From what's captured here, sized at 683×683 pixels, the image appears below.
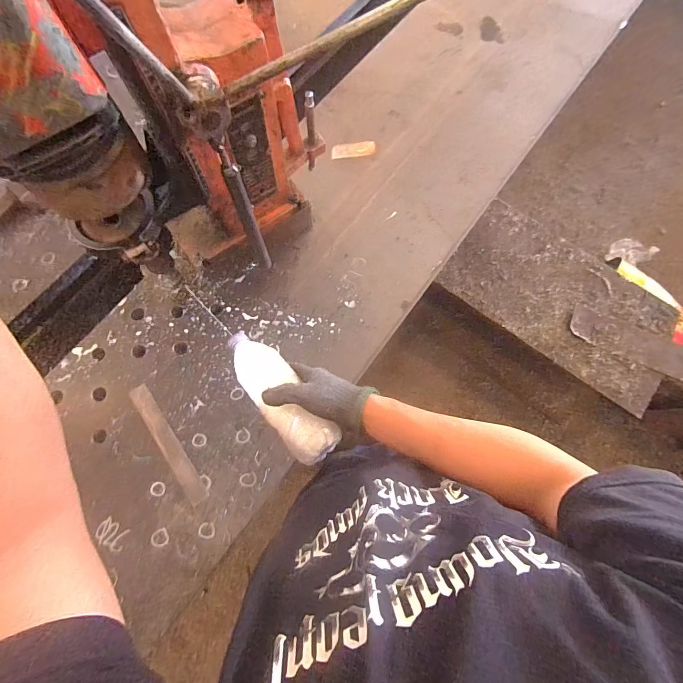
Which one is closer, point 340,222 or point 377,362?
point 340,222

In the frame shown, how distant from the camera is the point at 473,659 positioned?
0.176 meters

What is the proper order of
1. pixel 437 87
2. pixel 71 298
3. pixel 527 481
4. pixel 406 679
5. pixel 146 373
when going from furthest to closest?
pixel 71 298, pixel 437 87, pixel 146 373, pixel 527 481, pixel 406 679

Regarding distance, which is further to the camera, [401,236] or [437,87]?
[437,87]

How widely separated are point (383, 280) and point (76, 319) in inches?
36.58

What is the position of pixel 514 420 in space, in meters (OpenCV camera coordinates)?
(0.698, 0.318, 1.455)

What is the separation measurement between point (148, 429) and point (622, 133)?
8.004 ft

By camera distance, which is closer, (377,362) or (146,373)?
(146,373)

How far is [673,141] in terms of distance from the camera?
1816 mm

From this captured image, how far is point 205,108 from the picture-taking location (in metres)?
0.390

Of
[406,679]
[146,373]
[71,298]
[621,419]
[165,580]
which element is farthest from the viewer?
[621,419]

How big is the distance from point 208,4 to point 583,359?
120.5 cm

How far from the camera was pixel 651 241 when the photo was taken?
167.7 cm

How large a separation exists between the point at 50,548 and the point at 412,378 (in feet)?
4.481

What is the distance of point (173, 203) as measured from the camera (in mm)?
530

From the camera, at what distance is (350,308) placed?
70.4 centimetres

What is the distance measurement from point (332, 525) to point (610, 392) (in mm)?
1097

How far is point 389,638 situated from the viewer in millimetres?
206

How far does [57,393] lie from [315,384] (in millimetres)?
493

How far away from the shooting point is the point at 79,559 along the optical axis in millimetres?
219

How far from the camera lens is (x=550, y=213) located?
169.7 cm

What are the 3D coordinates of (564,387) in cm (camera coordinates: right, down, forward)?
(88.0, 18.0, 142.5)

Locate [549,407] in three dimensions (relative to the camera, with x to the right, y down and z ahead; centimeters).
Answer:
(82.7, 26.1, 143.8)
